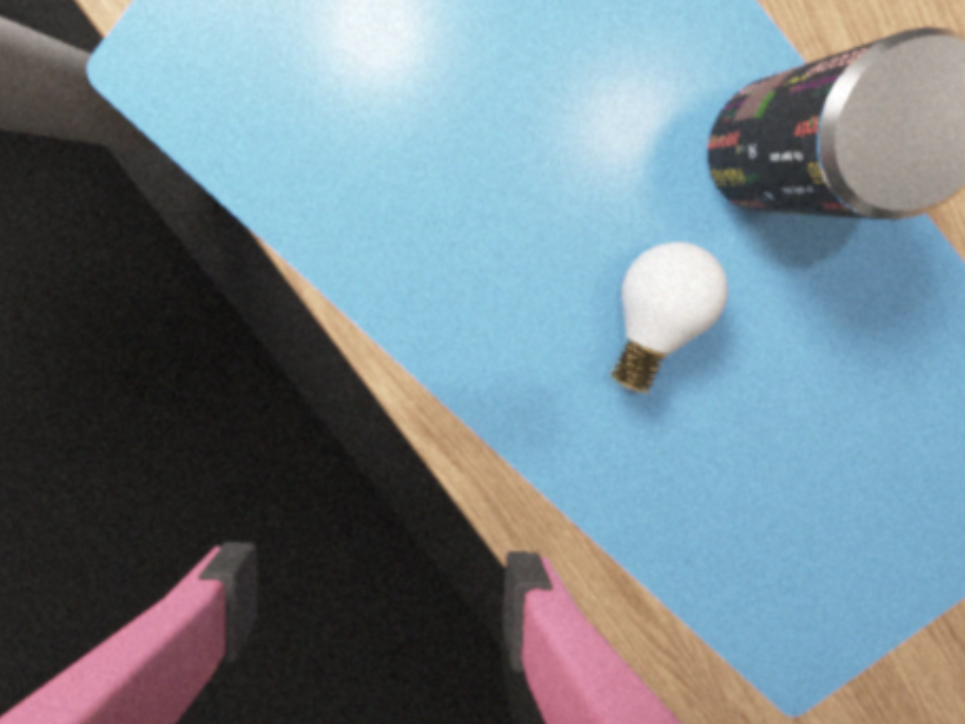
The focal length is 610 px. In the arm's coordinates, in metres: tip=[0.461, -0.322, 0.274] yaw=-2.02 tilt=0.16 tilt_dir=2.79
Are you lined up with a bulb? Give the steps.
Bulb: pixel (666, 309)
Where the gripper would land: (405, 346)
Offset right in the picture ~ 0.139 m
Offset up in the picture ~ 0.037 m
Picture right, in the arm's axes = (cos(yaw), sin(yaw)) = (cos(-2.02), sin(-2.02)) = (-0.434, -0.901)
Picture up, in the arm's axes = (-sin(yaw), cos(yaw)) = (0.901, -0.434)
Move = offset right * picture right + offset up * picture up = 0.139 * (-0.434, -0.901) + 0.037 * (0.901, -0.434) = (-0.027, -0.141) m
New position = tip + move = (0.461, -0.322) + (-0.027, -0.141) = (0.434, -0.463) m
Distance to move = sqrt((-0.027)**2 + (-0.141)**2) = 0.144 m
Lined up (within 0.02 m)? 0.144 >= 0.02, so no
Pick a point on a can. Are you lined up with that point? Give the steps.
Can: pixel (862, 129)
Where the gripper would land: (405, 346)
Offset right in the picture ~ 0.184 m
Offset up in the picture ~ 0.122 m
Picture right, in the arm's axes = (cos(yaw), sin(yaw)) = (cos(-2.02), sin(-2.02)) = (-0.434, -0.901)
Picture up, in the arm's axes = (-sin(yaw), cos(yaw)) = (0.901, -0.434)
Move = offset right * picture right + offset up * picture up = 0.184 * (-0.434, -0.901) + 0.122 * (0.901, -0.434) = (0.030, -0.219) m
New position = tip + move = (0.461, -0.322) + (0.030, -0.219) = (0.491, -0.541) m
Distance to move = sqrt(0.030**2 + (-0.219)**2) = 0.221 m
Lined up (within 0.02 m)? 0.221 >= 0.02, so no
